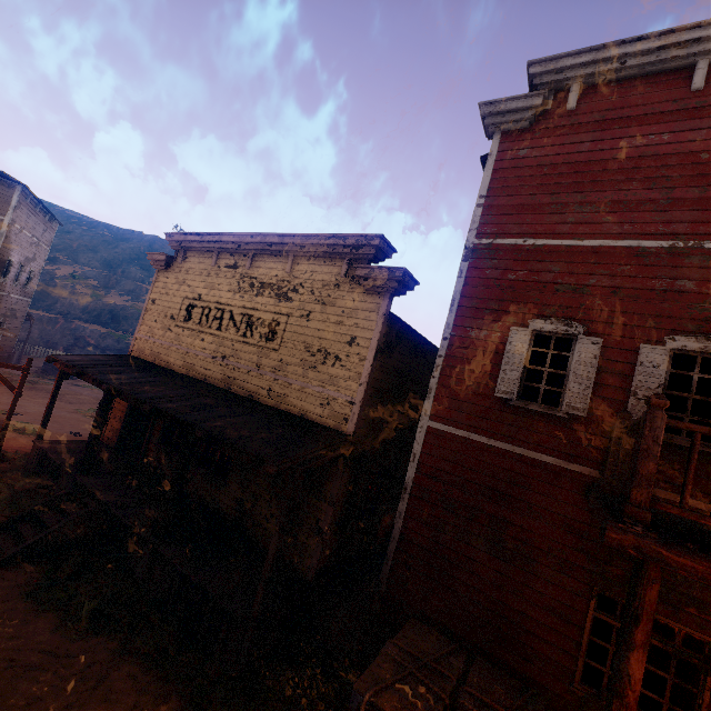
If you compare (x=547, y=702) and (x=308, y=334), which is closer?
(x=547, y=702)

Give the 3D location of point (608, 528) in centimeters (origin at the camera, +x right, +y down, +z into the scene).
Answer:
(216, 148, 304)

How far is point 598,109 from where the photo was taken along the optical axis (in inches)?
274

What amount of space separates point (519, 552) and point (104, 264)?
213 feet

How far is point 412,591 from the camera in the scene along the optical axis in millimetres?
6773

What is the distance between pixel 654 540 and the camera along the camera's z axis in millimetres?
2885

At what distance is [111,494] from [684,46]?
15340 millimetres

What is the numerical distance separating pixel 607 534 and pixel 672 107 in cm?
767

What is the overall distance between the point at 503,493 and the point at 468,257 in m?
4.75

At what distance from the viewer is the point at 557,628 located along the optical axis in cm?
561

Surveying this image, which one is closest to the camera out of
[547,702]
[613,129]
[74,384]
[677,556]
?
[677,556]

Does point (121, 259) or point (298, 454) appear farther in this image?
point (121, 259)

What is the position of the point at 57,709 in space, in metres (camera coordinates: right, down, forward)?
(-4.11, 4.87, 4.89)

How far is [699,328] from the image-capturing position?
18.1 feet

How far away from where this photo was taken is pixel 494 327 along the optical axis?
23.1 feet

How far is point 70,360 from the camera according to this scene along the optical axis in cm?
1091

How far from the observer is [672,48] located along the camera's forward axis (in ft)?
20.9

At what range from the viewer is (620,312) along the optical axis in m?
6.09

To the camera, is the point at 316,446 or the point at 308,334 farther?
the point at 308,334

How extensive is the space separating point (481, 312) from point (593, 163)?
3.46 m

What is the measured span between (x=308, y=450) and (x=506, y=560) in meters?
3.95

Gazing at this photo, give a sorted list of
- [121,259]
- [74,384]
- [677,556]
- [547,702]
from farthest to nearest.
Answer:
[121,259], [74,384], [547,702], [677,556]

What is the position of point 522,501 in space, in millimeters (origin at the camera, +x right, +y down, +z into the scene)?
(2923, 2554, 6215)
